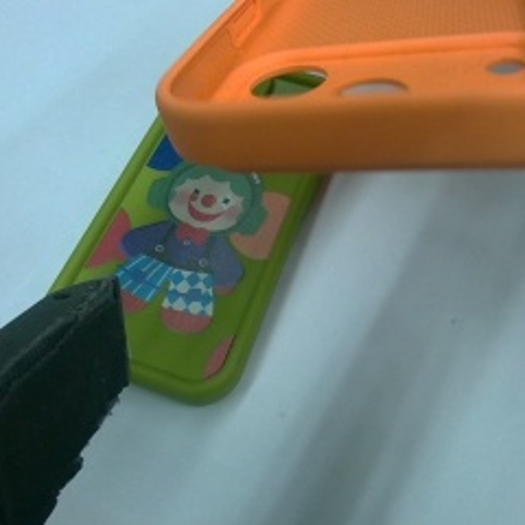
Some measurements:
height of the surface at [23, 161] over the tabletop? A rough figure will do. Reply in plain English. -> It's 0 cm up.
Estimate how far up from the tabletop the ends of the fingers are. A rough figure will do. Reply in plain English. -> The tips are 7 cm up.
